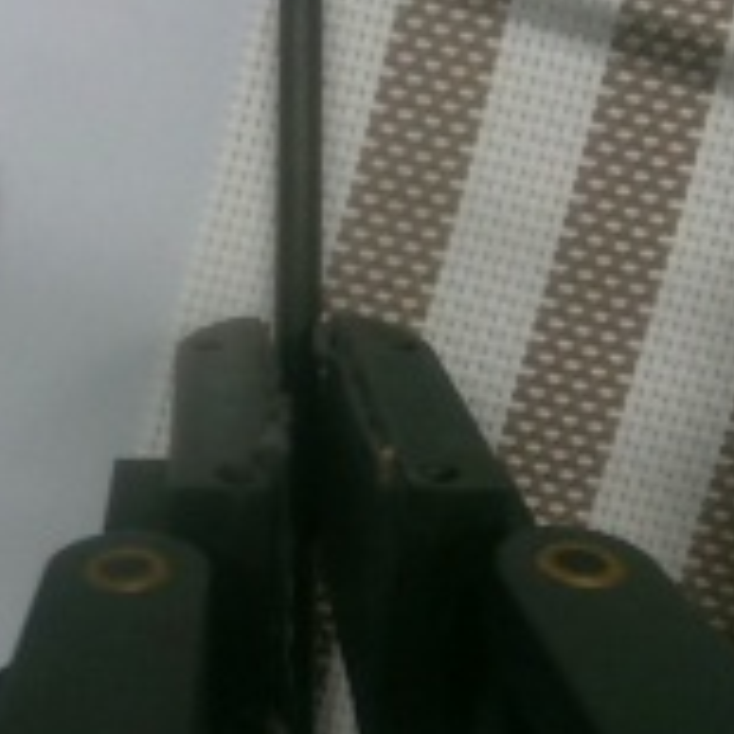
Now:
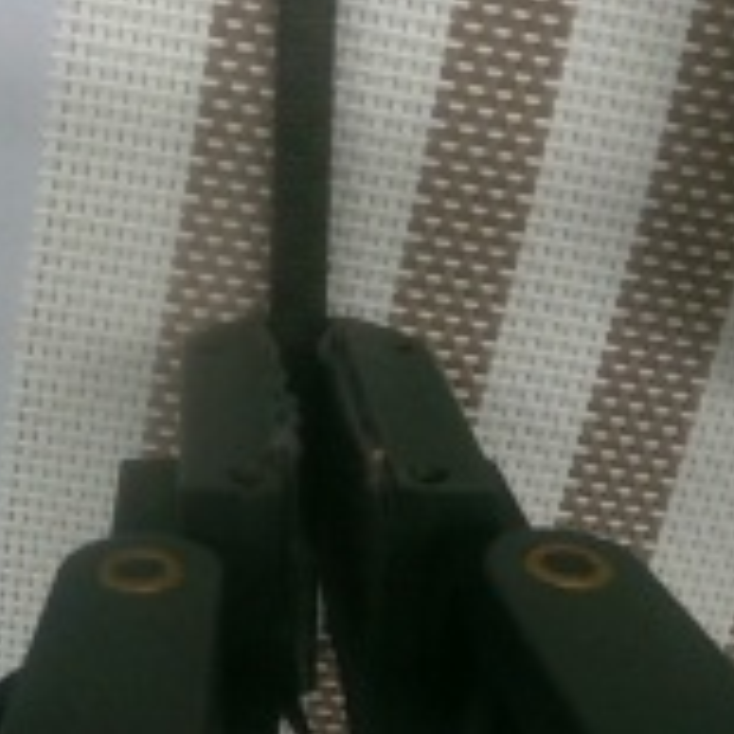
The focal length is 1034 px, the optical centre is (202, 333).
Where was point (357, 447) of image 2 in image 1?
on the gripper
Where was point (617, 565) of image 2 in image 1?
on the gripper
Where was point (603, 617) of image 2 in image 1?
on the gripper
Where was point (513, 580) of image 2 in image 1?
on the gripper
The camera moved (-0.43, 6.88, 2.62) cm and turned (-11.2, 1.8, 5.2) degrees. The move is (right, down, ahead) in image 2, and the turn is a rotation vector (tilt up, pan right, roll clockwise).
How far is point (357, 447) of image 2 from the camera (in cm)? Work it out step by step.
Match in image 1: it moves with the camera, so can't triangulate
Estimated depth ≈ 7.7 cm
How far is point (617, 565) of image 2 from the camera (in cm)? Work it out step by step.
Match in image 1: it moves with the camera, so can't triangulate
Estimated depth ≈ 6.8 cm
